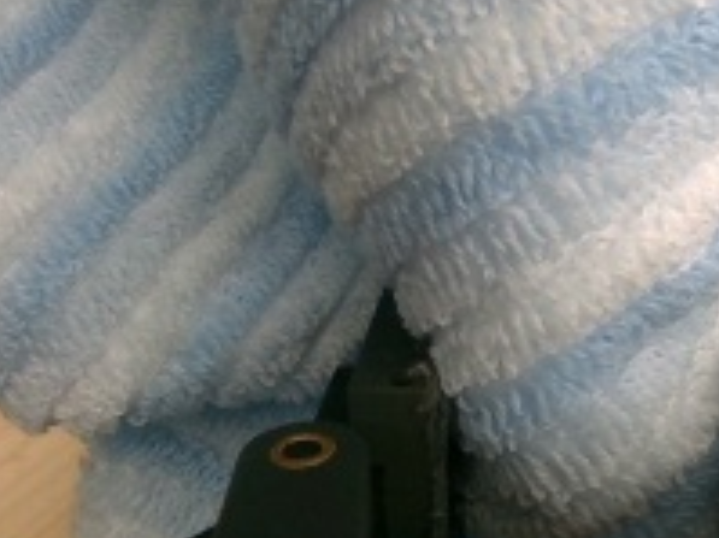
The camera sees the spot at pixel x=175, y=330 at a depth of 10.8 centimeters.
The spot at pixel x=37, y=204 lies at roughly 11.3 centimeters from the camera.
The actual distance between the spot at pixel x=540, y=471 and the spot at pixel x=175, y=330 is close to 5.2 centimeters.
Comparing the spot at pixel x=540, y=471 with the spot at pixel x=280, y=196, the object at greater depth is the spot at pixel x=280, y=196.
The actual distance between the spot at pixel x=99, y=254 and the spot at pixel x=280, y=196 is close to 2.5 centimeters.
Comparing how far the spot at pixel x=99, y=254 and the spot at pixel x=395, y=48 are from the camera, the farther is the spot at pixel x=99, y=254.
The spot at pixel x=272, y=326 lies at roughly 10.6 centimeters from the camera.
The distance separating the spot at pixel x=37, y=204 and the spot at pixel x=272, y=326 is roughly 3.5 centimeters.
